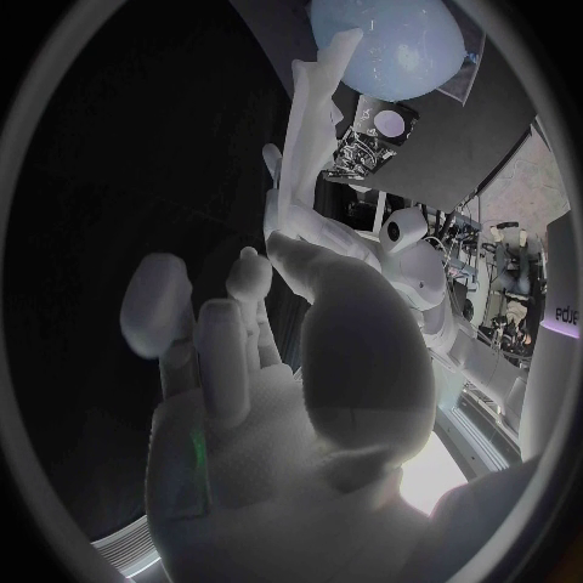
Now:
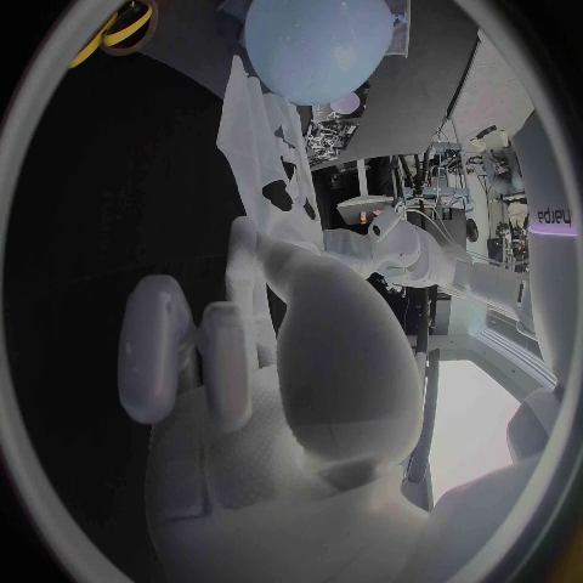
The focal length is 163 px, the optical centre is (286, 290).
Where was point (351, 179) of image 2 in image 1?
[368, 213]
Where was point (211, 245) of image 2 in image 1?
[213, 207]
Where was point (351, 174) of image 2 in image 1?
[369, 209]
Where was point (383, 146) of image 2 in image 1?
[411, 187]
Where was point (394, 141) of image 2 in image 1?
[424, 187]
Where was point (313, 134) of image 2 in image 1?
[349, 141]
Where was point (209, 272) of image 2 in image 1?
[202, 233]
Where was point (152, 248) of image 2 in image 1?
[152, 178]
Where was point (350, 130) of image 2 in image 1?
[385, 155]
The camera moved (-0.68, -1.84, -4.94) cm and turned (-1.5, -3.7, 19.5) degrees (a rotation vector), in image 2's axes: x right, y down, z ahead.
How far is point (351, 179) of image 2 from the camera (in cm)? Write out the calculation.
In image 1: (368, 213)
Lens distortion: too large to triangulate
Estimated depth ≈ 225.2 cm
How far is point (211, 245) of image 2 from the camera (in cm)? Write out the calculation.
In image 1: (213, 207)
Lens distortion: too large to triangulate
Estimated depth ≈ 59.5 cm
